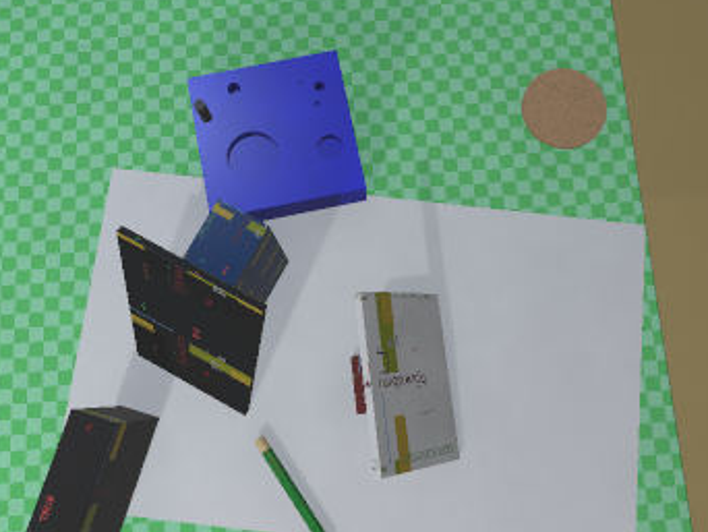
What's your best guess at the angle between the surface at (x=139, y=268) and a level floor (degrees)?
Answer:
67
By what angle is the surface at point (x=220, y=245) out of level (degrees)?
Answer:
0
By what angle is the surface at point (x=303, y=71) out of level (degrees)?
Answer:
1
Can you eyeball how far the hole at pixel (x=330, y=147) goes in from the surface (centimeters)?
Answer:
1
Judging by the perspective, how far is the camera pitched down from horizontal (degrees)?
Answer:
80
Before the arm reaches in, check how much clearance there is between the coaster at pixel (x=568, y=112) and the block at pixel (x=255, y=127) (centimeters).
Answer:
18
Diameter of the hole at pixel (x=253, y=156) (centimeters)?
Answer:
5
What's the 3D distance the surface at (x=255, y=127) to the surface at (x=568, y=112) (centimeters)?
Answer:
33
